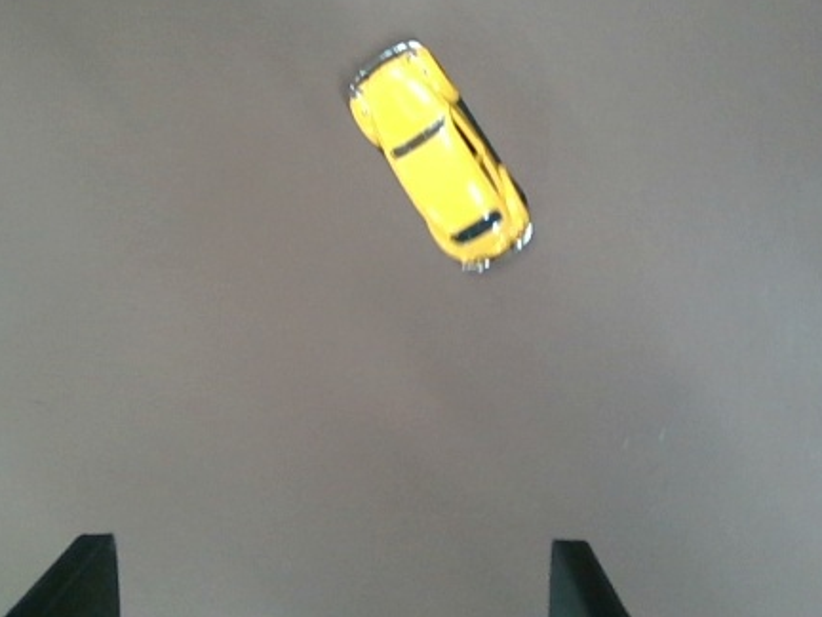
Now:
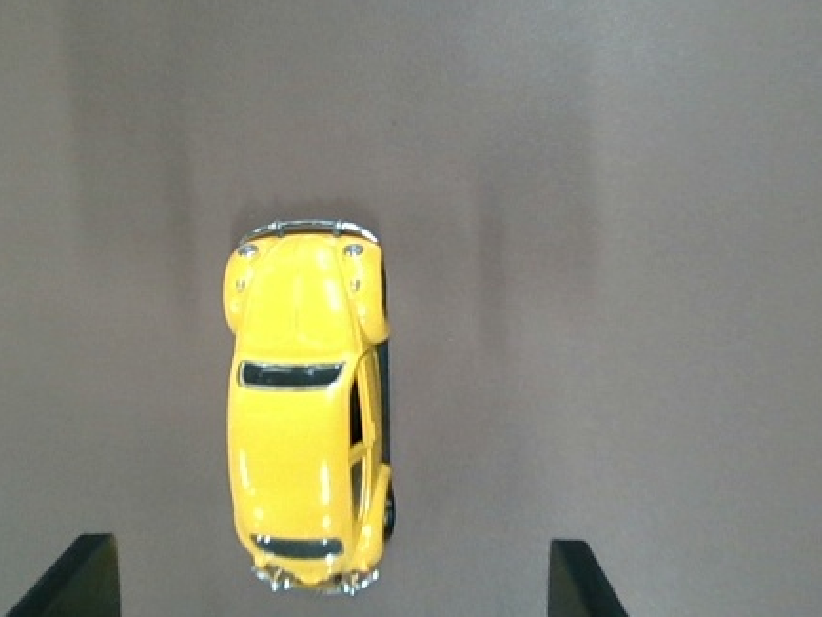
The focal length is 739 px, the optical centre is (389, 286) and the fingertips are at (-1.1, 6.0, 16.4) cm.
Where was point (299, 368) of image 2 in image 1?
[421, 133]
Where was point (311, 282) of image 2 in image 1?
[400, 88]
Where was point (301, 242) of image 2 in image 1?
[381, 72]
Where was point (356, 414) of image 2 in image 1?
[467, 139]
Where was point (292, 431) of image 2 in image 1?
[437, 166]
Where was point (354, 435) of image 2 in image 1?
[472, 151]
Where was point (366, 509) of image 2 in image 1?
[502, 189]
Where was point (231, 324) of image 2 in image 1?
[372, 140]
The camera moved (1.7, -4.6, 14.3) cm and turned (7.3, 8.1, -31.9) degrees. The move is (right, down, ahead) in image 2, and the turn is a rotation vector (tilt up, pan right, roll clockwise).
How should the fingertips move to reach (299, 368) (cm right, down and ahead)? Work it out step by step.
Match in image 1: (421, 133)
Lens distortion: small
Corrected for the turn = (421, 133) rotated by (-7.3, -8.1, 31.9) degrees = (371, 236)
Disparity in y = 236 - 368 = -132 px
Pixels from centre = 236 - 286 = -50 px
Depth = (focal length * move down - pixels from centre * move ahead) / disparity = (739 * (-4.6) - (-50) * 14.3) / (-132) = (-3399.4 - (-715)) / (-132) = -2684.4 / (-132) = 20.3 cm
Right of the camera = (x - centre x) * depth / focal length = (299 - 389) * 20.3 / 739 = -2.5 cm
Down from the camera = (y - centre y) * depth / focal length = (368 - 286) * 20.3 / 739 = 2.3 cm
Offset = (right, down, depth) - fingertips = (-2.5, 2.3, 20.3) - (-1.1, 6.0, 16.4) = (-1.4, -3.7, 3.9) cm
Is that point where the fingertips would close? no
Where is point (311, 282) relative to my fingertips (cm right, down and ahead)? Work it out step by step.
Match in image 1: (400, 88)
Lens distortion: small
Corrected for the turn = (400, 88) rotated by (-7.3, -8.1, 31.9) degrees = (377, 188)
Disparity in y = 188 - 282 = -94 px
Pixels from centre = 188 - 286 = -98 px
Depth = (focal length * move down - pixels from centre * move ahead) / disparity = (739 * (-4.6) - (-98) * 14.3) / (-94) = (-3399.4 - (-1401.4)) / (-94) = -1998 / (-94) = 21.3 cm
Right of the camera = (x - centre x) * depth / focal length = (311 - 389) * 21.3 / 739 = -2.2 cm
Down from the camera = (y - centre y) * depth / focal length = (282 - 286) * 21.3 / 739 = -0.1 cm
Offset = (right, down, depth) - fingertips = (-2.2, -0.1, 21.3) - (-1.1, 6.0, 16.4) = (-1.1, -6.1, 4.9) cm
Is that point where the fingertips would close? no
